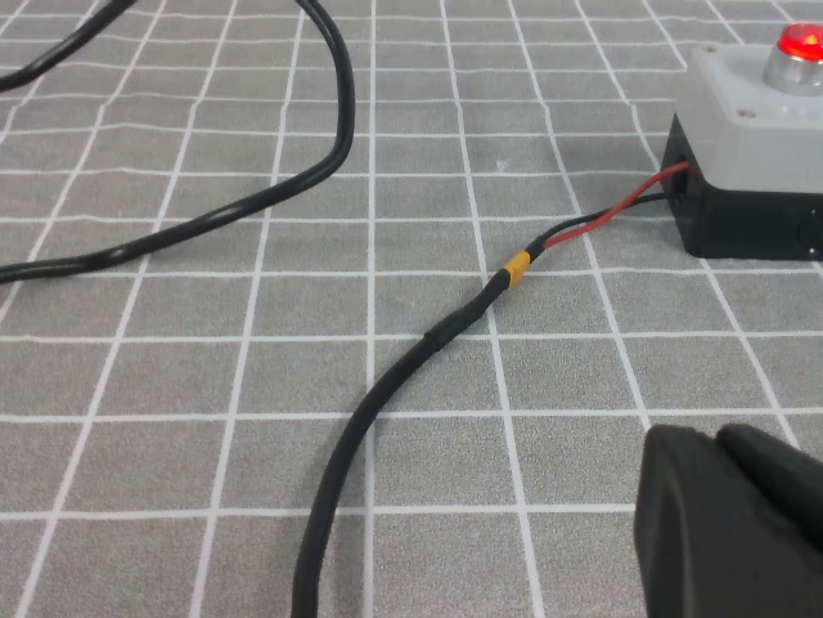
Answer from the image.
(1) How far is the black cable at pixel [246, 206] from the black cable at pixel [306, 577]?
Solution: approximately 6.5 inches
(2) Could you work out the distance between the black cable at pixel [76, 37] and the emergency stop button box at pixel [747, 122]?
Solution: approximately 12.9 inches
